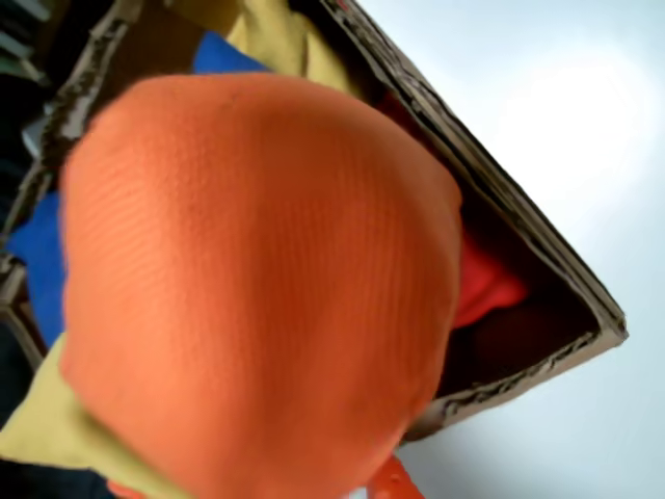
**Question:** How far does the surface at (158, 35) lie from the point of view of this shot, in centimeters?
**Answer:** About 12.6 cm.

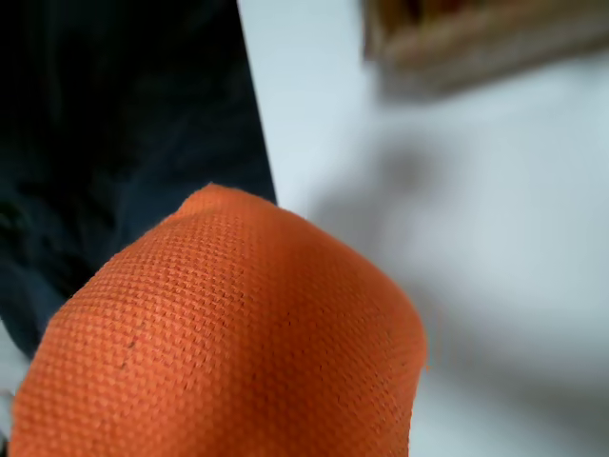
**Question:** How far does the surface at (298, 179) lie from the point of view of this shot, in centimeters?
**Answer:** About 24.1 cm.

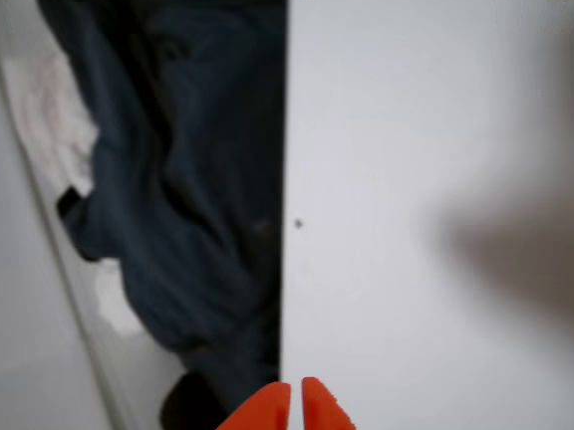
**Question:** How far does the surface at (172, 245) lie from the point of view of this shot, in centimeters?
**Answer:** About 46.7 cm.

